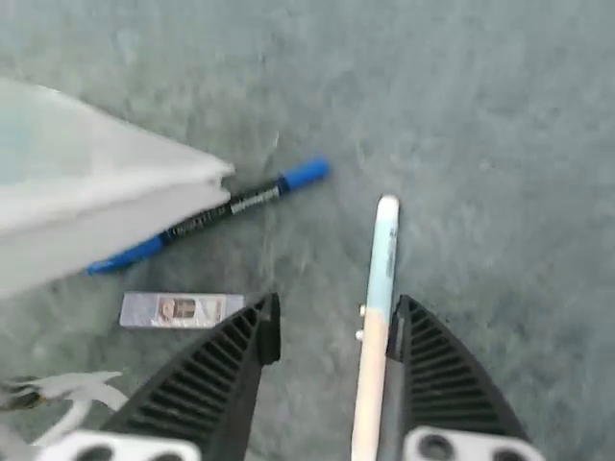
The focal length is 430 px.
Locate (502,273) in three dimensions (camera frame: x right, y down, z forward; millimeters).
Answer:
(99, 23, 232)

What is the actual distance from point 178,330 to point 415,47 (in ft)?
0.753

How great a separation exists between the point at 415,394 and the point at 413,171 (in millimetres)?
181

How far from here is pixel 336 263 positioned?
0.234 metres

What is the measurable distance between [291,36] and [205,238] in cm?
14.8

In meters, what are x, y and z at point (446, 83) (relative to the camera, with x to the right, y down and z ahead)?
(0.083, -0.094, 0.277)

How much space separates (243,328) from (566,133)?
243 mm

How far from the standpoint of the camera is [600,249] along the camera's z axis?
0.237 meters

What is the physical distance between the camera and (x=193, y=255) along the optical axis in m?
0.236

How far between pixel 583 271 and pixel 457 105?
0.120 m

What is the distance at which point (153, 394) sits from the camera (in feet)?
0.288

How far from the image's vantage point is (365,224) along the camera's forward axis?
242 mm

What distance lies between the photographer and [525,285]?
0.230 meters

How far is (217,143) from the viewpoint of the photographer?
25.9cm

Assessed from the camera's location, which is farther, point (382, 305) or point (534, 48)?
point (534, 48)

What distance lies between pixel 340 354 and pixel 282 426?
4.4 cm

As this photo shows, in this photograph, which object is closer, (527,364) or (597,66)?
(527,364)

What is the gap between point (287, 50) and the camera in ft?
0.930

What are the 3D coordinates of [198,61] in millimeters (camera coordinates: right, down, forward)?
(-76, -109, 280)

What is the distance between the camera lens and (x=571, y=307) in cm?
22.6
